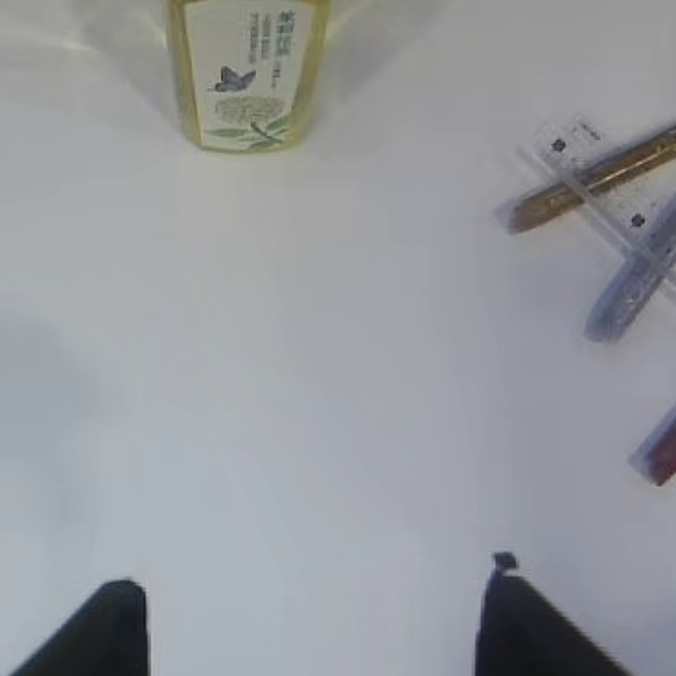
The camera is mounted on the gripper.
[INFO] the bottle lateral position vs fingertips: 2 centimeters left
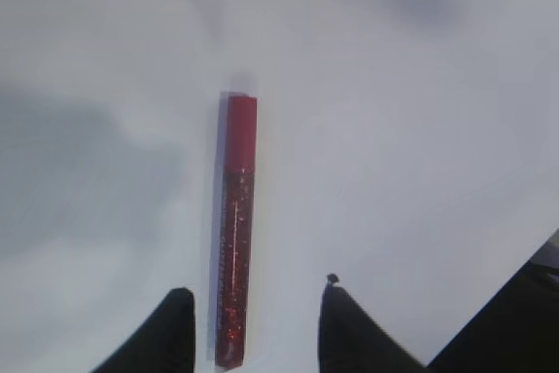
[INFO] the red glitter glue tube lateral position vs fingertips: 1 centimeter left
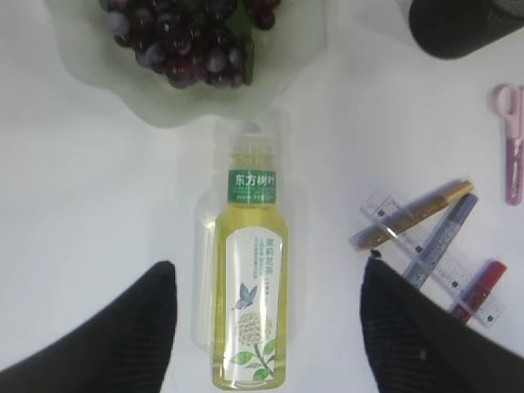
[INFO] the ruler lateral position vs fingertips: 18 centimeters right
